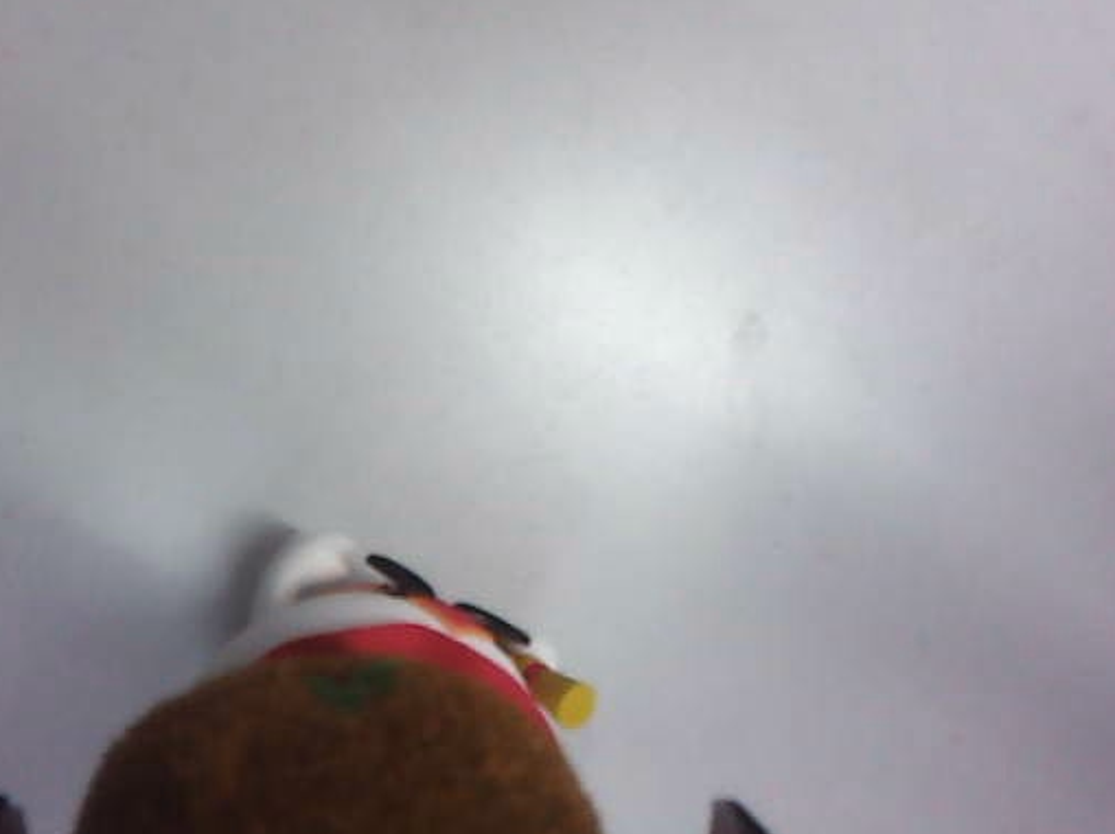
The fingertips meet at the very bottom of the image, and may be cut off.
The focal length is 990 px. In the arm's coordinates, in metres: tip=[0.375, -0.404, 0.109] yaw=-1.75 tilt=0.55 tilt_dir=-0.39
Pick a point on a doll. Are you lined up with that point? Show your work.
Doll: pixel (399, 622)
Going straight down, the gripper lands at: (361, 814)
Gap right in the picture ≈ 0.006 m
Gap up in the picture ≈ 0.011 m
Picture right, in the arm's axes = (cos(yaw), sin(yaw)) = (cos(-1.75), sin(-1.75)) = (-0.178, -0.984)
Picture up, in the arm's axes = (-sin(yaw), cos(yaw)) = (0.984, -0.178)
Move = gap right × picture right + gap up × picture up = 0.006 × (-0.178, -0.984) + 0.011 × (0.984, -0.178) = (0.010, -0.008) m
Goal = tip + move = (0.375, -0.404) + (0.010, -0.008) = (0.385, -0.412) m
Length of the move = √(0.010² + (-0.008)²) = 0.013 m
Lined up (within 0.02 m)? 0.013 < 0.02, so yes
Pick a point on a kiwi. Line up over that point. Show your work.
Kiwi: pixel (342, 811)
Going straight down, the gripper lands at: (361, 814)
Gap right in the picture ≈ -0.002 m
Gap up in the picture ≈ 0.008 m
Picture right, in the arm's axes = (cos(yaw), sin(yaw)) = (cos(-1.75), sin(-1.75)) = (-0.178, -0.984)
Picture up, in the arm's axes = (-sin(yaw), cos(yaw)) = (0.984, -0.178)
Move = gap right × picture right + gap up × picture up = -0.002 × (-0.178, -0.984) + 0.008 × (0.984, -0.178) = (0.008, 0.001) m
Goal = tip + move = (0.375, -0.404) + (0.008, 0.001) = (0.383, -0.403) m
Length of the move = √(0.008² + 0.001²) = 0.008 m
Lined up to begin with (within 0.02 m)? 0.008 < 0.02, so yes
